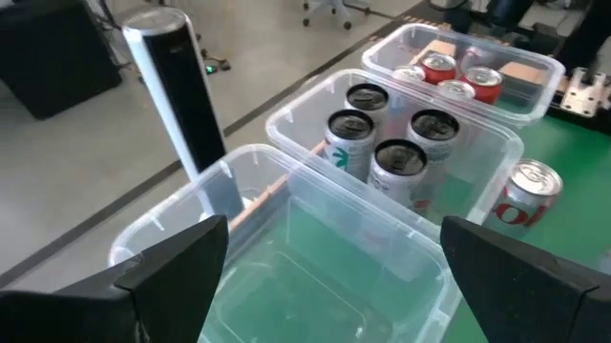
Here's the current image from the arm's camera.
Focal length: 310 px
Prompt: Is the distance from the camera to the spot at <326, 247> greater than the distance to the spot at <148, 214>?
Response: yes

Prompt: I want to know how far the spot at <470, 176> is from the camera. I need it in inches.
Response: Around 16.7 inches.

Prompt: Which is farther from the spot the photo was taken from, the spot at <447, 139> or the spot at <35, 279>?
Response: The spot at <35, 279>, by depth.

